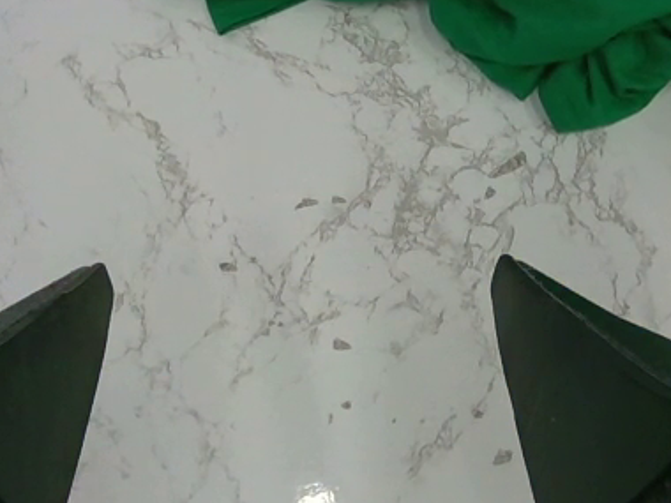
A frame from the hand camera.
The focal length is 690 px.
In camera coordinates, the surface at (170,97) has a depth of 47.3 cm.
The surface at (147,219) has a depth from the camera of 44.7 cm.
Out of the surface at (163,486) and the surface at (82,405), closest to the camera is the surface at (82,405).
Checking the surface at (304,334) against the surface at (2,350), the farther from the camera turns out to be the surface at (304,334).
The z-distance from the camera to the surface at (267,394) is 40.0 cm.
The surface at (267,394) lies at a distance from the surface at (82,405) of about 27.4 cm.
